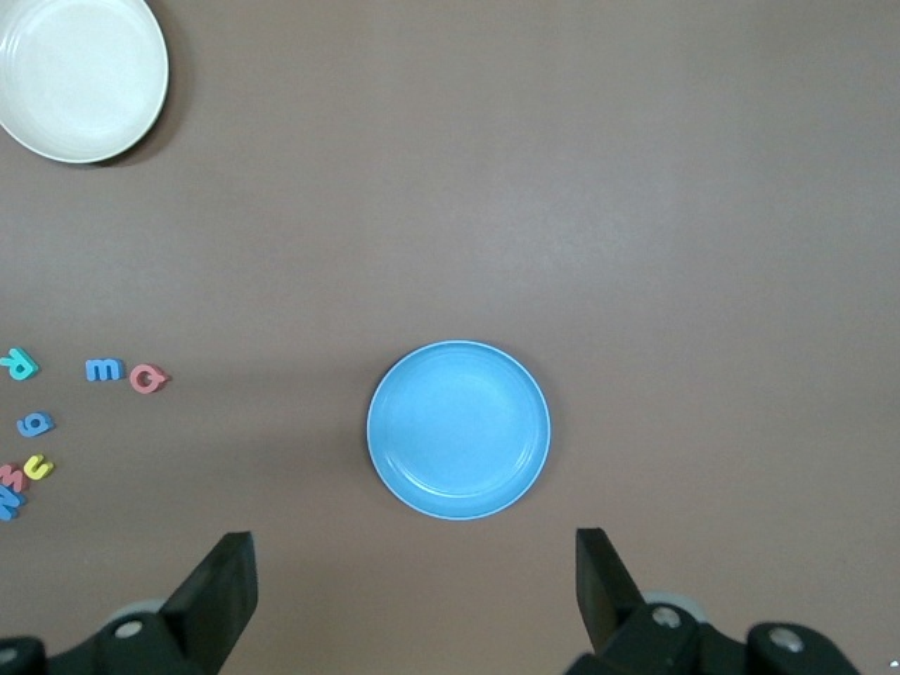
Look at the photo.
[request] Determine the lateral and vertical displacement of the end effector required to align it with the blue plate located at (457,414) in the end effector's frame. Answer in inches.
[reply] 0.8 in right / 2.9 in down
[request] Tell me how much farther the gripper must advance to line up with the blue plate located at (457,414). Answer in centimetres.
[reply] 43.1 cm
